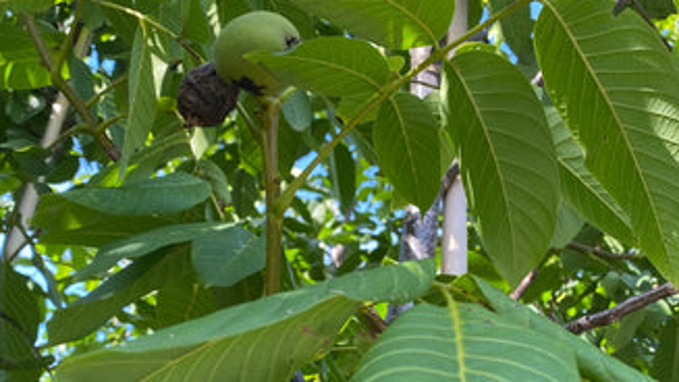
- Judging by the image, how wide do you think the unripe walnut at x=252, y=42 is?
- 0.043 m.
